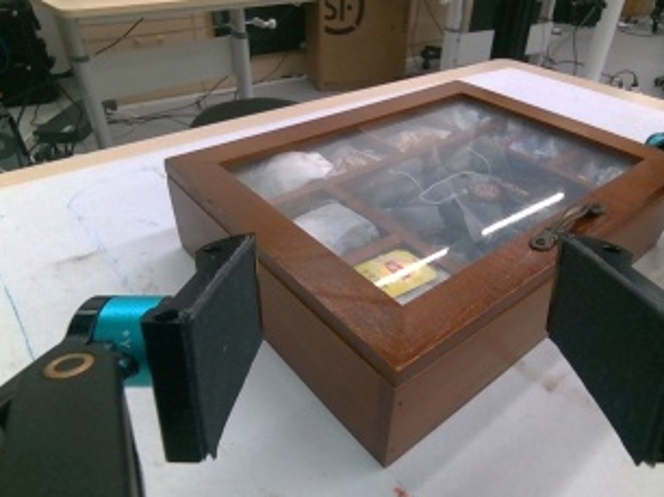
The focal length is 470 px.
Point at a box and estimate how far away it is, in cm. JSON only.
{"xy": [356, 27], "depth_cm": 253.4}
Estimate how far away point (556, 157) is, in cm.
31.6
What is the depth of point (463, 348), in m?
0.181
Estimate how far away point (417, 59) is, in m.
3.090
